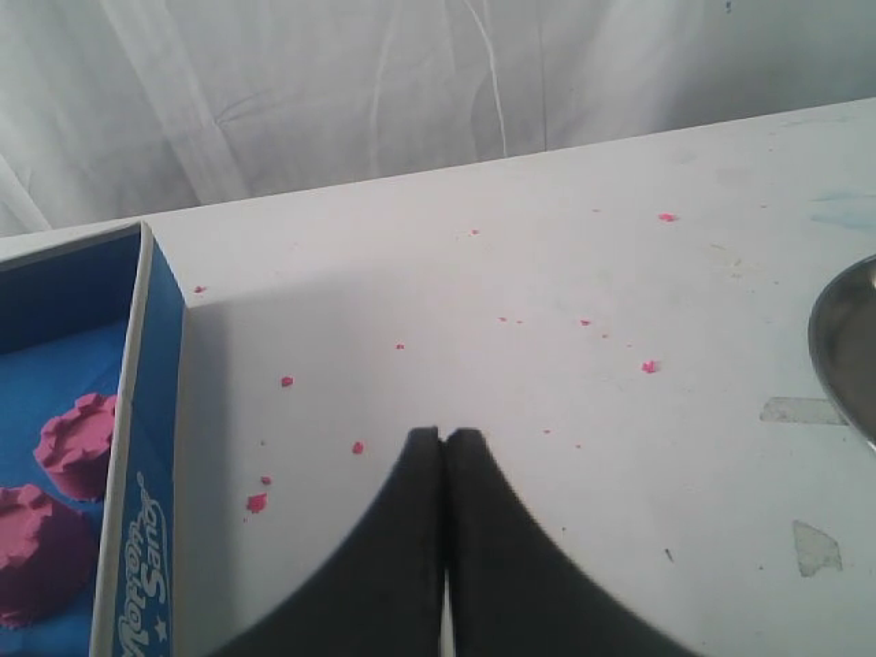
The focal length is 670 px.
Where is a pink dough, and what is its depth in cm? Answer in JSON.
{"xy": [71, 452], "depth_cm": 42.3}
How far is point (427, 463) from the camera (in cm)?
10.0
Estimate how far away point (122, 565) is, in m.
0.309
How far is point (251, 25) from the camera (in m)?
0.682
